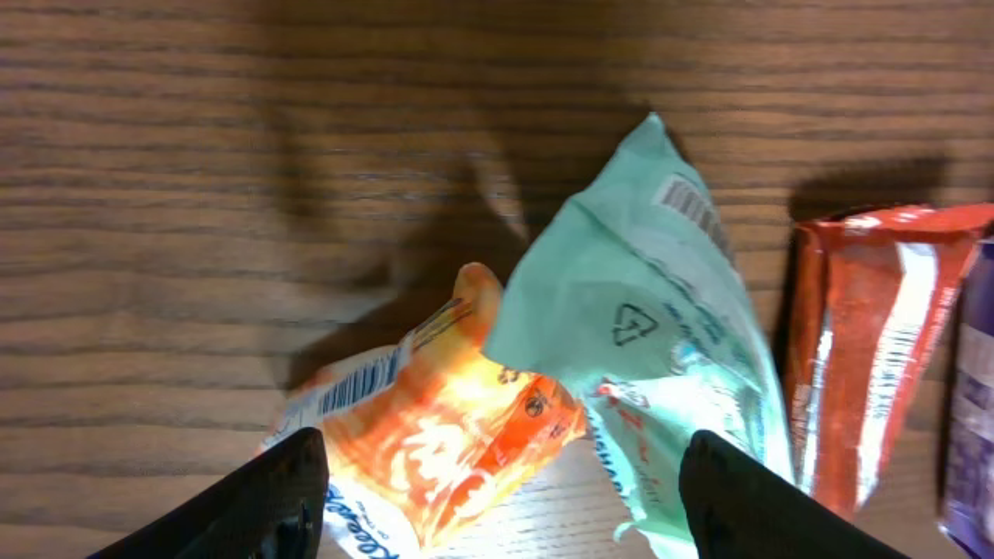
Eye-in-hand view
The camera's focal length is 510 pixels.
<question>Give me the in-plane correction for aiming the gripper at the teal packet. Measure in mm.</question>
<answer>Adjust 24 millimetres right and 26 millimetres up.</answer>
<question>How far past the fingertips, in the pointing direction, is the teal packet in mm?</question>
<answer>8 millimetres ahead.</answer>
